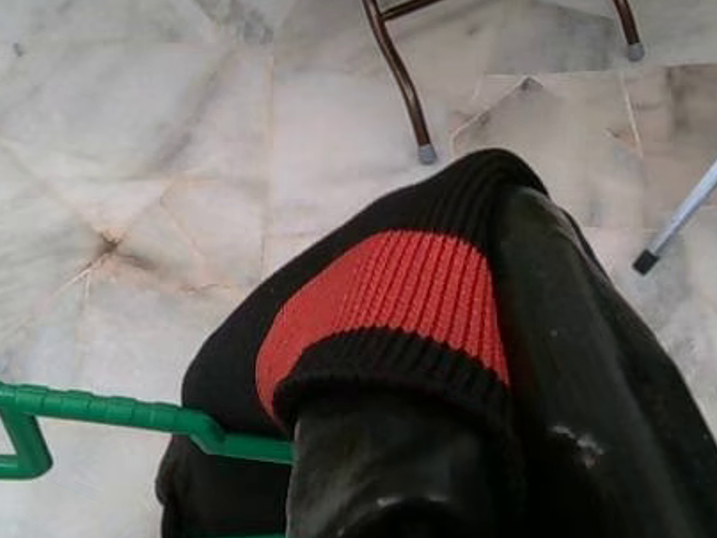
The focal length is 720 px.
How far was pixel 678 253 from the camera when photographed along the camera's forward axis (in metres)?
0.988

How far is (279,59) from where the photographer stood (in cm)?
117.3

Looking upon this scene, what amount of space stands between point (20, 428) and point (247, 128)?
916mm

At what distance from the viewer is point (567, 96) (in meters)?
1.144

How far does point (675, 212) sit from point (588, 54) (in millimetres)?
394

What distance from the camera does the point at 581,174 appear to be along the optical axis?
1.059 m

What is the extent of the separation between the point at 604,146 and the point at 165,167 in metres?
0.659

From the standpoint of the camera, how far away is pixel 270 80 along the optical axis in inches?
45.14

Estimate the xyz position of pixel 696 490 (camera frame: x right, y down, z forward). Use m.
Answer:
(0.040, 0.026, 0.083)

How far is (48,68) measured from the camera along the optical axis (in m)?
1.157

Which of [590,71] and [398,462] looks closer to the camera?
[398,462]

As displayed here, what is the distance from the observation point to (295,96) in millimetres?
1129

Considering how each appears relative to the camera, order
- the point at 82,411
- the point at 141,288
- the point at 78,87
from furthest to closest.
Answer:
the point at 78,87, the point at 141,288, the point at 82,411

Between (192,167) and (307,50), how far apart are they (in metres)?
0.293

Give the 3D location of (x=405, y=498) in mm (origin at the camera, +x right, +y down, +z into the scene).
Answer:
(5, 26, 80)

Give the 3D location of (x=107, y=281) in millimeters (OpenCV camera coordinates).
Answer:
(-328, 17, 956)

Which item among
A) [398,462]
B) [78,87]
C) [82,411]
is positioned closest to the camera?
[398,462]

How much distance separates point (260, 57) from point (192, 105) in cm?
14.4

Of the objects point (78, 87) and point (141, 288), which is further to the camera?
point (78, 87)

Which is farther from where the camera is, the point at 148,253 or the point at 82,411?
the point at 148,253

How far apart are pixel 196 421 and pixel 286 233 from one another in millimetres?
846

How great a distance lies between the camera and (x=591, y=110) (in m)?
1.129

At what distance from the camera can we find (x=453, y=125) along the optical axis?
110.3cm
